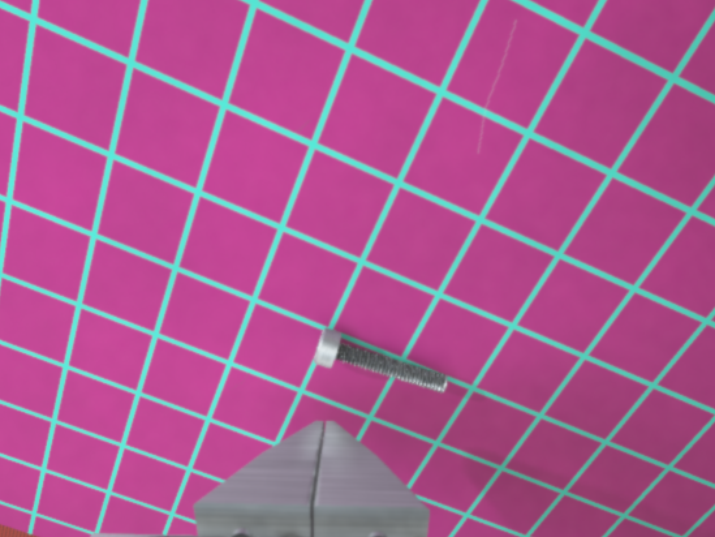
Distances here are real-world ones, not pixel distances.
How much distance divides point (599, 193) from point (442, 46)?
0.078 metres

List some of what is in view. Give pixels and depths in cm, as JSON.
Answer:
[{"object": "bolt", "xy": [375, 362], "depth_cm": 17.9}]

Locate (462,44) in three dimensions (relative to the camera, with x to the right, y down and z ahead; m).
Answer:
(0.035, -0.074, 0.145)

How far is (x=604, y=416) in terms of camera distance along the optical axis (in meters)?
0.195

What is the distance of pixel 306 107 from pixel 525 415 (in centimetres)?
16.0

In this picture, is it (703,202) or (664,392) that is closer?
(703,202)

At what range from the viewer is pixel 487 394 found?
19.4 centimetres

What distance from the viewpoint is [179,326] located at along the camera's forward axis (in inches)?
7.45

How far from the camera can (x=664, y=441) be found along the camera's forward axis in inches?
7.81

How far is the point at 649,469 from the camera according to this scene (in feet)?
0.671

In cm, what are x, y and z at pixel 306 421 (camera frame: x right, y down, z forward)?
(-2.4, 7.2, 20.4)

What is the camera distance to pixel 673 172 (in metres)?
0.156

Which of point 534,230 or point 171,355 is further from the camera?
point 171,355

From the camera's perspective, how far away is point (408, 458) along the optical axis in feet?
0.686

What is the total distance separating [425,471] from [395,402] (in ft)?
0.141

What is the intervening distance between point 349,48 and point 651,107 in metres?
0.105

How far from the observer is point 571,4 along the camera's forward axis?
0.139 meters
